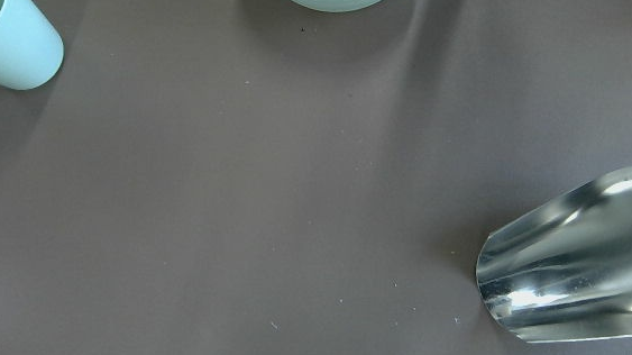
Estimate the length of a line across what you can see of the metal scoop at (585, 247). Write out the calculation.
Actual size ~ 9.3 cm
Edges: (581, 186), (593, 339)
Apparent size = sqrt((593 - 581)**2 + (339 - 186)**2) = 153 px
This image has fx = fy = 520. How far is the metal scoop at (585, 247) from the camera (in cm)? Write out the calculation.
Distance from the camera = focal length * actual size / apparent size = 520 * 9.3 / 153 = 31.6 cm
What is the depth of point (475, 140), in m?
0.364
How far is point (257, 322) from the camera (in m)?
0.344
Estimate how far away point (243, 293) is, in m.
0.349
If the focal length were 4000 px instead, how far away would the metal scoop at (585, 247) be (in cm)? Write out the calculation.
Distance from the camera = focal length * actual size / apparent size = 4000 * 9.3 / 153 = 243.1 cm
